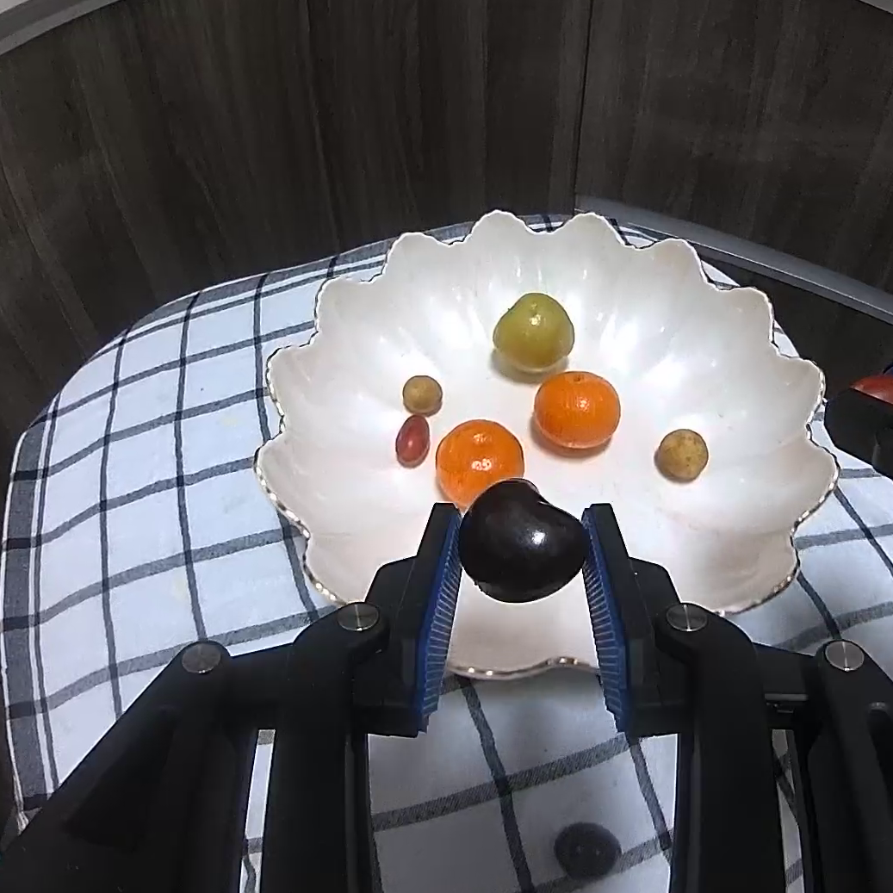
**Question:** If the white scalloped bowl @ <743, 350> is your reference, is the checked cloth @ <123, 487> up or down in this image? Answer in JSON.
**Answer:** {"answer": "down"}

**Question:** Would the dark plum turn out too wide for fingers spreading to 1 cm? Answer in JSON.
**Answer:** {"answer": true}

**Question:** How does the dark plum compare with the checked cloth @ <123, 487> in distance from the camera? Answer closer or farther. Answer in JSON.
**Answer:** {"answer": "closer"}

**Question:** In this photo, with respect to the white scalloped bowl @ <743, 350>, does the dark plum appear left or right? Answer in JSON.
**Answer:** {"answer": "left"}

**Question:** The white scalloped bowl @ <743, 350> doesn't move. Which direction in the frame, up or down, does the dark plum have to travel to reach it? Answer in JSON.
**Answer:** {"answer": "up"}

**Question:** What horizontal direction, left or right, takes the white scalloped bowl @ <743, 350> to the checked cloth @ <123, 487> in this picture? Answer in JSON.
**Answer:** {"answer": "left"}

